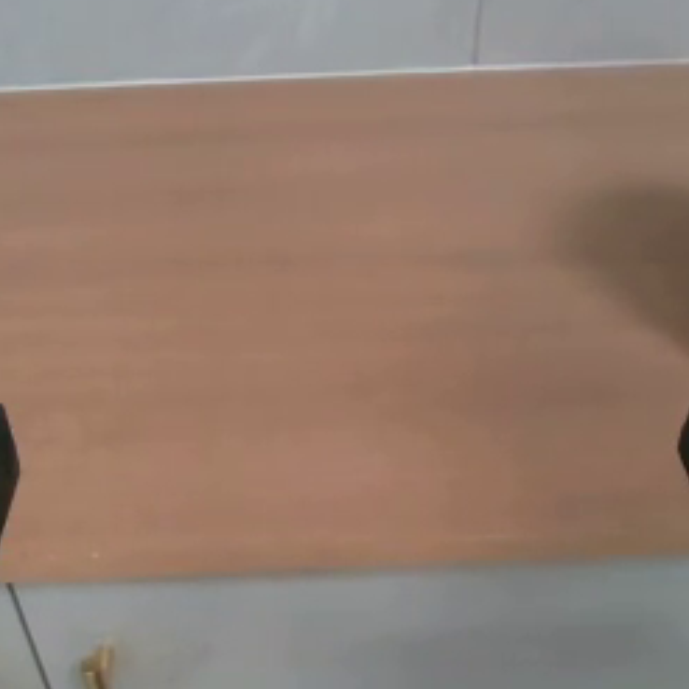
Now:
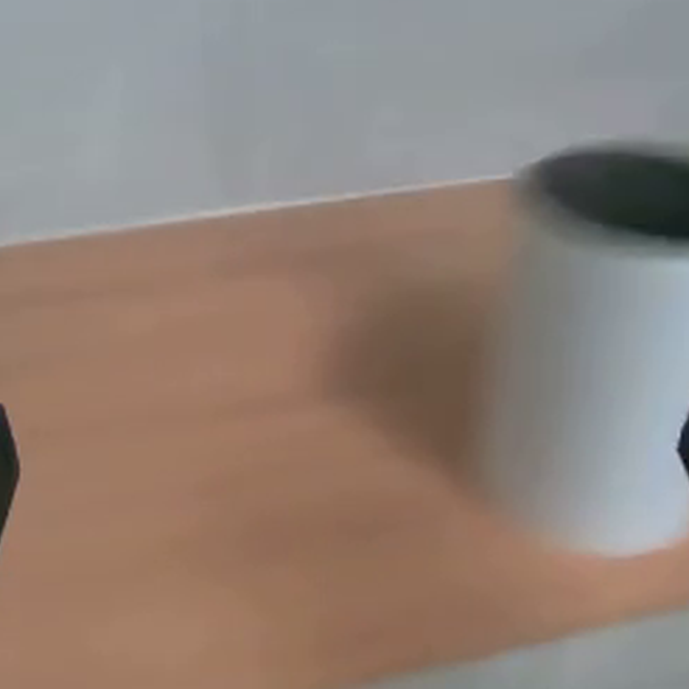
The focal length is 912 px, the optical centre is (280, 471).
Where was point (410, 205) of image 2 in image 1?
[675, 84]
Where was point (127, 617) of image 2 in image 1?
[307, 442]
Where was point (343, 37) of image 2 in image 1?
out of view
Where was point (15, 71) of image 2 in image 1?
out of view
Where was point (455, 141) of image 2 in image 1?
out of view
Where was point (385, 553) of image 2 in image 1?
[608, 422]
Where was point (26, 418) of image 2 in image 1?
[227, 239]
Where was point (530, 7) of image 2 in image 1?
out of view
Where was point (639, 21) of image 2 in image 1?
out of view
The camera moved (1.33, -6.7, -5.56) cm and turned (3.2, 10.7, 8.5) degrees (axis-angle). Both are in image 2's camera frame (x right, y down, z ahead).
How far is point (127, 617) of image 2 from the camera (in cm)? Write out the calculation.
In image 1: (307, 442)
Lens distortion: small
Without the rotation = (307, 442) rotated by (-3.2, -10.7, -8.5) degrees = (135, 502)
Disparity in y = 502 - 617 = -115 px
Pixels from centre = 502 - 471 = 31 px
Depth = (focal length * move down - pixels from centre * move ahead) / disparity = (912 * (-6.7) - 31 * (-5.56)) / (-115) = (-6110.4 - (-172.36)) / (-115) = -5938.04 / (-115) = 51.6 cm
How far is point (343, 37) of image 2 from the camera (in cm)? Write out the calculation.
In image 1: out of view, so can't triangulate
Depth by eye: about 84.8 cm
